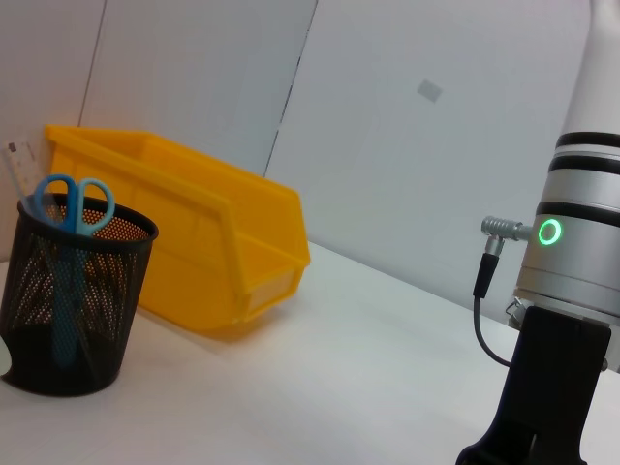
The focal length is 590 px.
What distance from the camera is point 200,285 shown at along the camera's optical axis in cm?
47.4

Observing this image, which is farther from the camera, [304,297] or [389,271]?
[389,271]

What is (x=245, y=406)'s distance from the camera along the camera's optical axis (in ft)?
1.363

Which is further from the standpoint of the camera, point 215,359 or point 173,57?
point 173,57

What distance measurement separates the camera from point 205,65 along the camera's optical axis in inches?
26.35

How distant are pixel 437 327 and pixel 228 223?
350 mm

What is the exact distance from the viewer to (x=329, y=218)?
88.7 cm

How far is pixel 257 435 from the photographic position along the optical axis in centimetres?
38.8

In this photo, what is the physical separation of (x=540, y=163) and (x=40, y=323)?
0.651 metres

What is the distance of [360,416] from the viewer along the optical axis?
17.84 inches

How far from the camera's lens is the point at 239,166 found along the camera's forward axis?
32.88 inches

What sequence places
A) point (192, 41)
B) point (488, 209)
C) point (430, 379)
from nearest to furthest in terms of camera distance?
point (430, 379) < point (192, 41) < point (488, 209)

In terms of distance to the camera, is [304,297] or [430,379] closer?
[430,379]

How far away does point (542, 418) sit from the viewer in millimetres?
288

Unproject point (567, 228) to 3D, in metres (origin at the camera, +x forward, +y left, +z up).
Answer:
(0.296, -0.131, 0.004)

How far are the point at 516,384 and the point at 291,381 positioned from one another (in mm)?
213

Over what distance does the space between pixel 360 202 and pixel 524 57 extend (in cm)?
28.8

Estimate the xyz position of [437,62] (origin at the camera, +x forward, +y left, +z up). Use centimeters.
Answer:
(80.2, -18.1, 23.4)

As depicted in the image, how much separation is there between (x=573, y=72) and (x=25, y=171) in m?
0.670

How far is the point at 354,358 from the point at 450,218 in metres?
0.352

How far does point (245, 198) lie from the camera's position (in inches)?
22.91

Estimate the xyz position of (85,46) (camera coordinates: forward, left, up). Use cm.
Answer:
(50.5, 18.4, 16.1)

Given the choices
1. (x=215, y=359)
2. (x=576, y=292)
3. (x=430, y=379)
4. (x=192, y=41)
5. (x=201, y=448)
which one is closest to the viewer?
(x=576, y=292)
